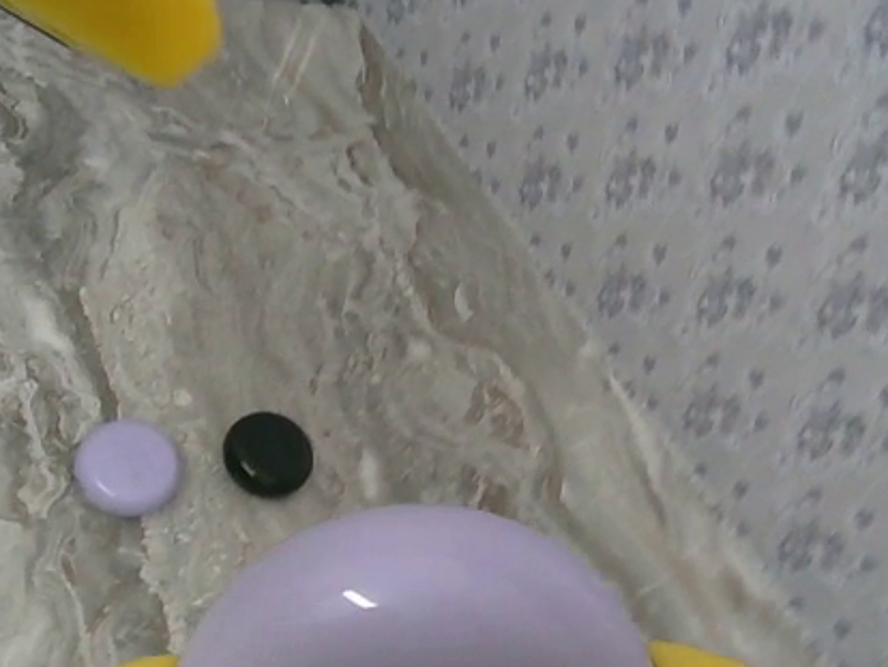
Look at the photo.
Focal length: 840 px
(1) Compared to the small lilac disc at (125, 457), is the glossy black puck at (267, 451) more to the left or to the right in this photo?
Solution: Right
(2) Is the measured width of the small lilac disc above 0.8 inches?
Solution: Yes
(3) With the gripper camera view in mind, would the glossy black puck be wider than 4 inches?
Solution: No
